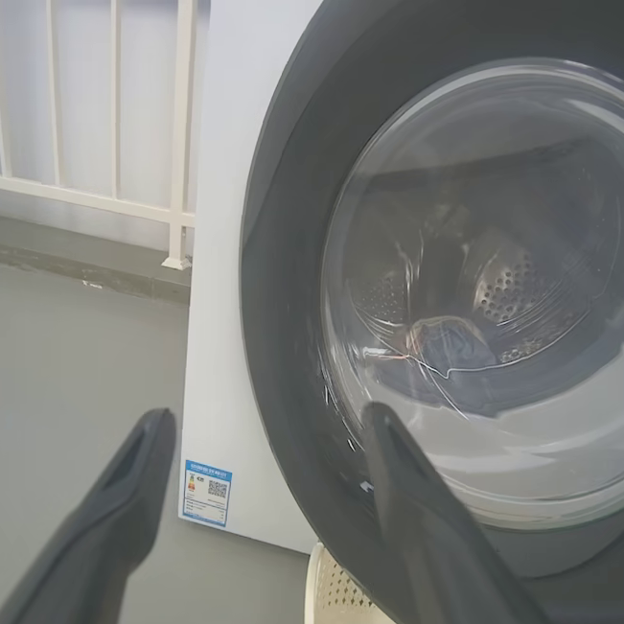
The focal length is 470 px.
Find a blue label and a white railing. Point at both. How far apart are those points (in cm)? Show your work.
Blue label: at (206, 491), depth ≈ 62.9 cm
White railing: at (52, 105), depth ≈ 111.6 cm
Gap across the image ≈ 88.2 cm
Depth gap = 111.6 − 62.9 = 48.7 cm
Distance = √(gap across the image² + depth gap²) = √(88.2² + 48.7²) = 100.8 cm
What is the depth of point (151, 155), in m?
1.142
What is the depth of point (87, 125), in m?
1.127
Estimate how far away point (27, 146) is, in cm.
118.2
